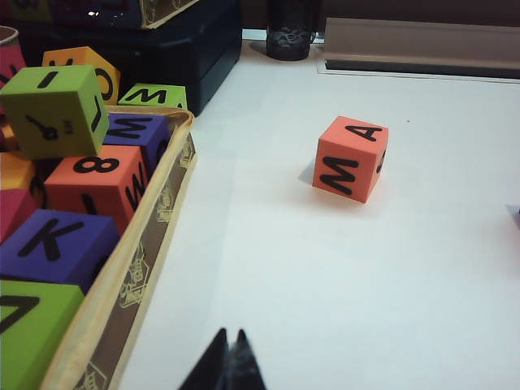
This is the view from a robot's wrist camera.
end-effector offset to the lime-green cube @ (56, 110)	Left 0.135 m, up 0.009 m, forward 0.182 m
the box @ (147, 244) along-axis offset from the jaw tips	0.130 m
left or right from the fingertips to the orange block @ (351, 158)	Right
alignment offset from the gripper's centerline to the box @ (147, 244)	Left 0.070 m, down 0.066 m
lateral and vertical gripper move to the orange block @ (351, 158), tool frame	Right 0.077 m, down 0.042 m
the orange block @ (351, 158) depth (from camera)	0.305 m
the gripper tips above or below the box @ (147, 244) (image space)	Below
